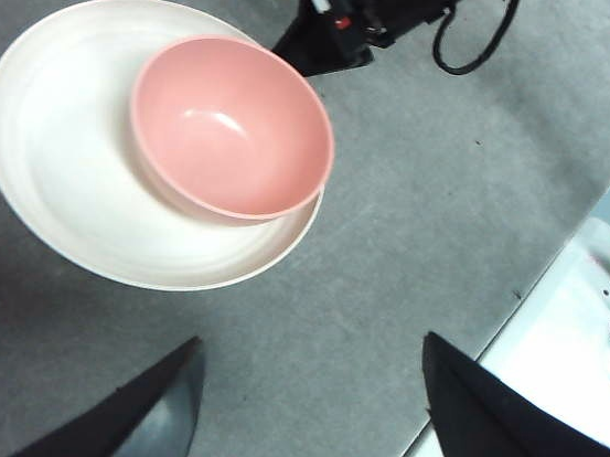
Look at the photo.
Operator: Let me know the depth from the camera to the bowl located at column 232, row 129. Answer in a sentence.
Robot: The depth is 35.8 cm.
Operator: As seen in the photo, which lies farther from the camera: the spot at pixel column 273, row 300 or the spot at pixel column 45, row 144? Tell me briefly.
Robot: Farther: the spot at pixel column 273, row 300
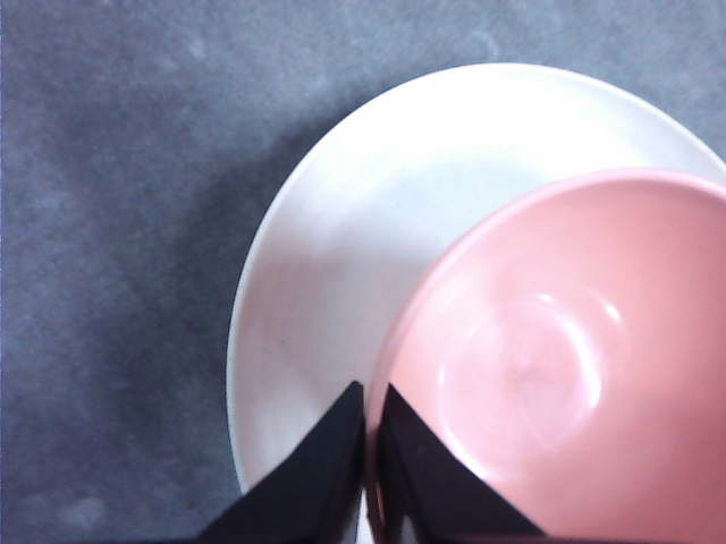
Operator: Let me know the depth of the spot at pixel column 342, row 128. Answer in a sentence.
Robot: The depth is 15.9 cm.
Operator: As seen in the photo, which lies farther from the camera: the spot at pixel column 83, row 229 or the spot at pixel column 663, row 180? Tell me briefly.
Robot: Farther: the spot at pixel column 83, row 229
